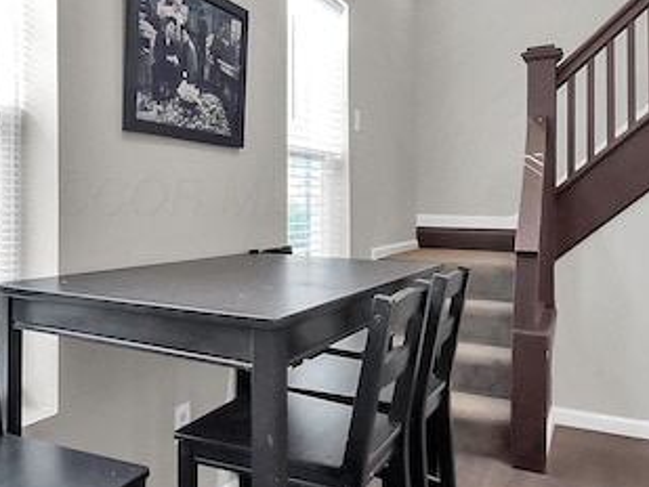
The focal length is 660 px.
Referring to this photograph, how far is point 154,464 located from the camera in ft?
6.77

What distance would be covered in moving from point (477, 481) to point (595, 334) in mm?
1176

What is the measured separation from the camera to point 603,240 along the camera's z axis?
367 centimetres

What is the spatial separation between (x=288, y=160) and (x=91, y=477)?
6.72ft

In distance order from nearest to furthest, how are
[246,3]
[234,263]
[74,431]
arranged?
1. [74,431]
2. [234,263]
3. [246,3]

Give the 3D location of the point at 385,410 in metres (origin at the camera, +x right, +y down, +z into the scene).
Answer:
(0.14, 0.42, 1.76)

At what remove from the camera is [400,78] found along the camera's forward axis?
15.1ft

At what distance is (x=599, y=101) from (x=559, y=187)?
0.94 metres

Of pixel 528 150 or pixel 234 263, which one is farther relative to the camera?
pixel 528 150

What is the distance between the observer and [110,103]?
1.82 metres

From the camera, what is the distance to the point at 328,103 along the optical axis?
3.51m

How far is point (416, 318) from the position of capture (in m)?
1.53

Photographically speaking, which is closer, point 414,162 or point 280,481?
point 280,481

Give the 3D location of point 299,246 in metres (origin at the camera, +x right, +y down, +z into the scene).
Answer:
(-0.13, 0.01, 3.23)

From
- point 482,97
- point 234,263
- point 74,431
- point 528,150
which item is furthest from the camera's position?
point 482,97

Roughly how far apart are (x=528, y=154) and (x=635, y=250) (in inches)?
29.0

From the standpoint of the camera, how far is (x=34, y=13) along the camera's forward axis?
5.34 ft

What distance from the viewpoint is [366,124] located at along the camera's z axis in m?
3.91

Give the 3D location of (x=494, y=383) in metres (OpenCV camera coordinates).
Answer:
(0.76, 0.64, 3.39)

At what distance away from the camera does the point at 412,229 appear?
4.92m

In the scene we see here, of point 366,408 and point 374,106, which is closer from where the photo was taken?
point 366,408

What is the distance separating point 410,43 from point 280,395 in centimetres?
411

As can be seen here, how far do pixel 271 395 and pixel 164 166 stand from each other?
1.11m
